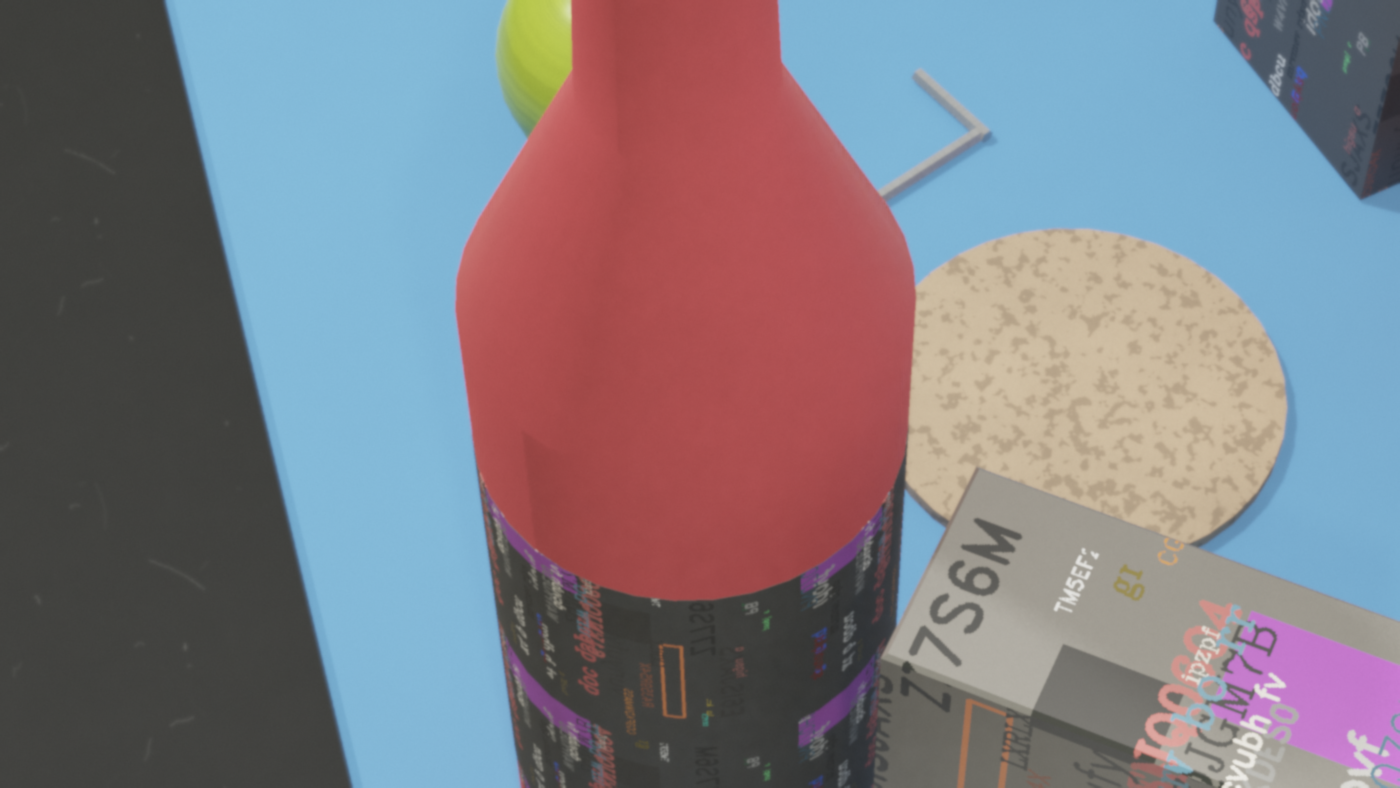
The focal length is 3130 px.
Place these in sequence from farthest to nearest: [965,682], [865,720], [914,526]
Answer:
[914,526] → [865,720] → [965,682]

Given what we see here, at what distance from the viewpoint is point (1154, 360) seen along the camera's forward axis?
2.391ft

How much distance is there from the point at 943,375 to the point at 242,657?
0.94m

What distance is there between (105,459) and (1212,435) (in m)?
1.06

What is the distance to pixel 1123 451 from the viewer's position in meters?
0.71

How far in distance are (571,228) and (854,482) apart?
71 millimetres

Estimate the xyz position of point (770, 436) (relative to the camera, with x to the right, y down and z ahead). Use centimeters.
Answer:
(1.1, 0.7, 49.1)

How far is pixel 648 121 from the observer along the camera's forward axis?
0.46 m

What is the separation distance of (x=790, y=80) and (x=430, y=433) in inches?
10.45

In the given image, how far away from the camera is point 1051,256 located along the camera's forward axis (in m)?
0.75

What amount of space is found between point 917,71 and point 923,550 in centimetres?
14.0

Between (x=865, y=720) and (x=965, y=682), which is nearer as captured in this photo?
(x=965, y=682)

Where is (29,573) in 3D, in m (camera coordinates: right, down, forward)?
(-0.351, 0.094, 1.638)

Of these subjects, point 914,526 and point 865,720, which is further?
point 914,526

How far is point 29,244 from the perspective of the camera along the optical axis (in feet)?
5.79

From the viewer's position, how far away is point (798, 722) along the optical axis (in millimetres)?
565

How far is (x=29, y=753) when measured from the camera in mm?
1576

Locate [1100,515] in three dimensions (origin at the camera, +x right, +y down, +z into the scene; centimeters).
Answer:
(6.3, 1.9, 48.9)

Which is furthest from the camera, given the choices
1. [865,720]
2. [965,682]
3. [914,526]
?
[914,526]

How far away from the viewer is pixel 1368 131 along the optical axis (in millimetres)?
742

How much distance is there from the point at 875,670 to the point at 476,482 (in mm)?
165

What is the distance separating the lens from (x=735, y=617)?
528 millimetres
